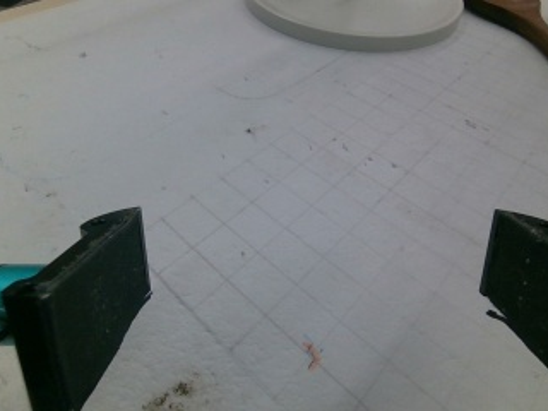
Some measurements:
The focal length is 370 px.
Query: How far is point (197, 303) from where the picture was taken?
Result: About 15.7 centimeters.
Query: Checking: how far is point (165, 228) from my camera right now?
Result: About 18.1 centimeters.
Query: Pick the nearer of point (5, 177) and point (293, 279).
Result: Point (293, 279).
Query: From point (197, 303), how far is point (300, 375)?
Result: About 5.1 centimeters.
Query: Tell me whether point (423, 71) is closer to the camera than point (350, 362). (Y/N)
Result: N.
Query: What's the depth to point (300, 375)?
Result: About 14.0 centimeters.
